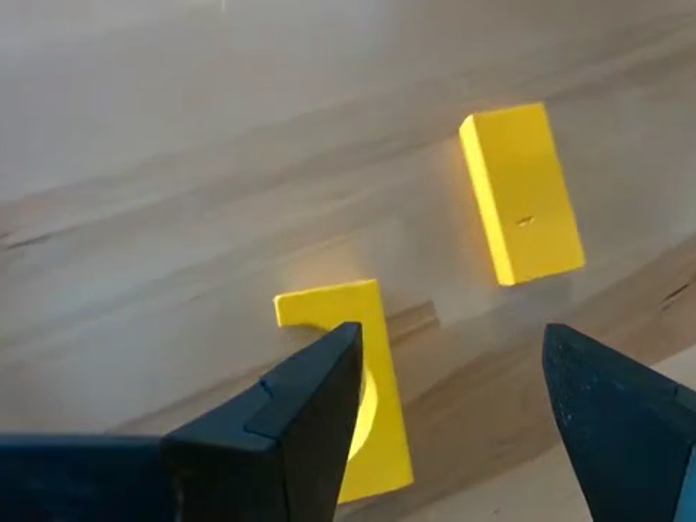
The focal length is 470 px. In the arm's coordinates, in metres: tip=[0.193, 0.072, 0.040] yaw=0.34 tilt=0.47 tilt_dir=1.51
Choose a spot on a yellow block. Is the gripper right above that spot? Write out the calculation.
Yellow block: pixel (512, 161)
Going straight down, the gripper lands at: (414, 332)
Error right in the image ≈ 0.032 m
Error up in the image ≈ 0.060 m
Image right, in the arm's axes = (cos(yaw), sin(yaw)) = (cos(0.34), sin(0.34)) = (0.943, 0.333)
Image up, in the arm's axes = (-sin(yaw), cos(yaw)) = (-0.333, 0.943)
Move = error right × image right + error up × image up = 0.032 × (0.943, 0.333) + 0.060 × (-0.333, 0.943) = (0.010, 0.067) m
Target = tip + move = (0.193, 0.072) + (0.010, 0.067) = (0.203, 0.139) m
Length of the move = √(0.010² + 0.067²) = 0.068 m
Lined up (within 0.02 m)? 0.068 ≥ 0.02, so no
